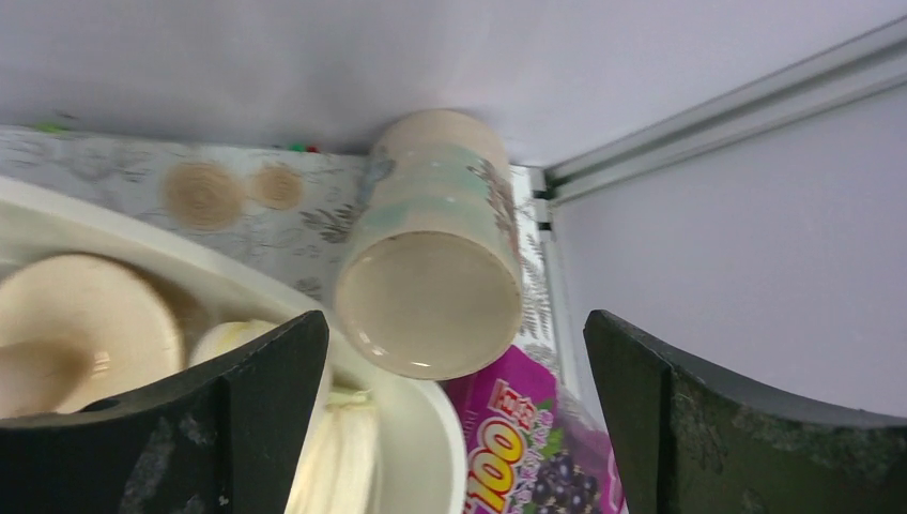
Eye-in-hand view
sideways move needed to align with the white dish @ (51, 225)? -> From here, 143 millimeters left.
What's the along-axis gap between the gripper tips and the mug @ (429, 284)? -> The mug @ (429, 284): 24 millimeters.
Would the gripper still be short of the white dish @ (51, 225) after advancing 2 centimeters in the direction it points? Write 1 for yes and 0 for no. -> 1
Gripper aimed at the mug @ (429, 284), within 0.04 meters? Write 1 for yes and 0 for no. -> 1
